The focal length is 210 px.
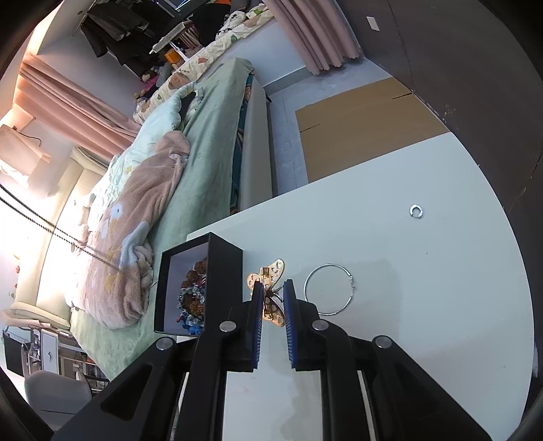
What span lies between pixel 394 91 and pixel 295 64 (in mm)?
818

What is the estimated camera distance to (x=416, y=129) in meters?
0.651

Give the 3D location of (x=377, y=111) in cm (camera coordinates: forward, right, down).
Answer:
(80.2, 51.8, -59.1)

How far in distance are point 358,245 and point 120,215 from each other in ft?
1.873

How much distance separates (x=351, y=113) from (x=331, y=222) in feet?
3.156

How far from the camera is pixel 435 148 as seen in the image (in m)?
0.172

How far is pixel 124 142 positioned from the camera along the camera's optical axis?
1.567 m

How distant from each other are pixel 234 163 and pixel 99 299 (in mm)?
567

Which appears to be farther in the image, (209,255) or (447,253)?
(209,255)

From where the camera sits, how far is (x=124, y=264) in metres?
0.366

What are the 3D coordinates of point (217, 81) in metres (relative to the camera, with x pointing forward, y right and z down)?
(0.855, -0.282, -0.789)

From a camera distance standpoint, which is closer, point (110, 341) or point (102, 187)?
point (110, 341)

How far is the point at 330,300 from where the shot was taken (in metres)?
0.187

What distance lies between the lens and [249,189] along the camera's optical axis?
0.633 m

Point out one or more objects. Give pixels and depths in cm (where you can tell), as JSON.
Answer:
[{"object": "taut chain", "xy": [51, 231]}, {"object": "gold butterfly ornament", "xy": [268, 275], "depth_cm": 13.9}, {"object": "small silver ring", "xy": [416, 210]}, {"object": "white table", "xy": [407, 271], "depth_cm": 15.6}, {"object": "silver hoop", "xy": [328, 288]}, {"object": "black box", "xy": [224, 275], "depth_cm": 22.7}]

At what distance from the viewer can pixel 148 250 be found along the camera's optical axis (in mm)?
405

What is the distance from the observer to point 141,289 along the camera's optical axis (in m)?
0.367

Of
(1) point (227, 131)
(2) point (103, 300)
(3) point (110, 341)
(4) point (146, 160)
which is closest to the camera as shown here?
(2) point (103, 300)
